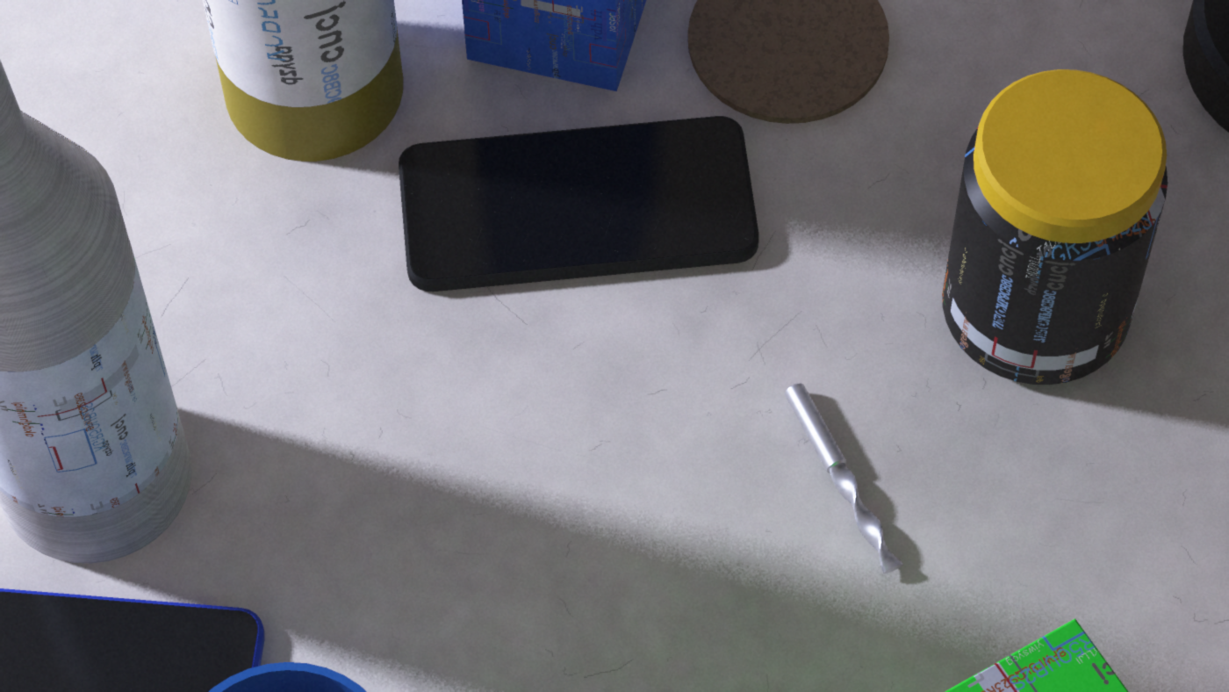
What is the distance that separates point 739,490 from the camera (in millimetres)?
1161

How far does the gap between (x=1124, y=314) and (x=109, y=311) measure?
0.396m

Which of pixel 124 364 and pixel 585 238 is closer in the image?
pixel 124 364

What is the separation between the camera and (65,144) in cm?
99.0

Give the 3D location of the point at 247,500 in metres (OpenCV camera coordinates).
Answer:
(-0.143, 0.060, 1.160)

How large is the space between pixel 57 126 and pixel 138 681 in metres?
0.264

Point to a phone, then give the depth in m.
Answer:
(577, 204), 1.218 m

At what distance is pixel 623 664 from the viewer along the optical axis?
3.688 ft

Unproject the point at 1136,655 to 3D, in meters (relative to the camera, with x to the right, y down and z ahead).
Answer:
(0.198, 0.117, 1.124)

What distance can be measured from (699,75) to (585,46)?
0.054 m

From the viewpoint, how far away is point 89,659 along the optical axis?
1.118 meters

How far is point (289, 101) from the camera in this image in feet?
3.943

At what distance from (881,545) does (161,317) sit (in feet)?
1.004

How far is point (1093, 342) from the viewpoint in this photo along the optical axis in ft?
3.789

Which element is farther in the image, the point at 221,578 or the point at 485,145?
the point at 485,145

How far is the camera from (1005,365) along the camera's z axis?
117.0cm

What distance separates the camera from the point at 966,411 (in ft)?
3.862

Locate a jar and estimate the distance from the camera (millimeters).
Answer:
[1054,226], 1082 millimeters

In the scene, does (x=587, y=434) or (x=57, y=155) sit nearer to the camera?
(x=57, y=155)
